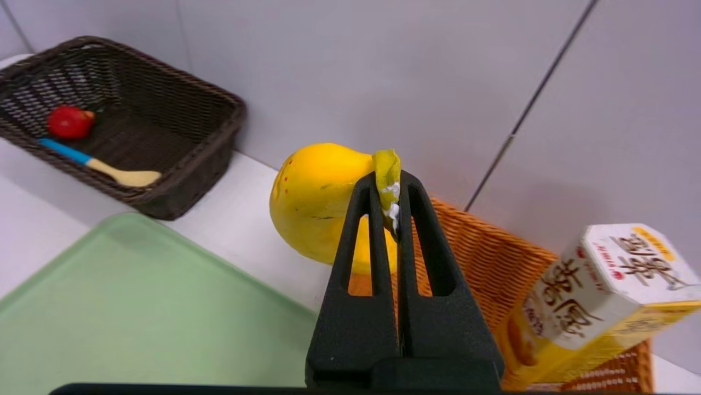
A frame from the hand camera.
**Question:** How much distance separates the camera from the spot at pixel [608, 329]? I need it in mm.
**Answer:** 227 millimeters

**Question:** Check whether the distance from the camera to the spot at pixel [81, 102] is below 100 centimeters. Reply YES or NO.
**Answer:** YES

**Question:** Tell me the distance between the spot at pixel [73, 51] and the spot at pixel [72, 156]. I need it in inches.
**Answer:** 6.3 inches

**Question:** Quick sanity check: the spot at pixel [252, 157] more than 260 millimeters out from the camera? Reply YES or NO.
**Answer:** YES

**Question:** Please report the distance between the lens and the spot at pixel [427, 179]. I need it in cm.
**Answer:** 41.4 centimeters

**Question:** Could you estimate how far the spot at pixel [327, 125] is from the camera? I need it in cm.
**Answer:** 43.0 centimeters

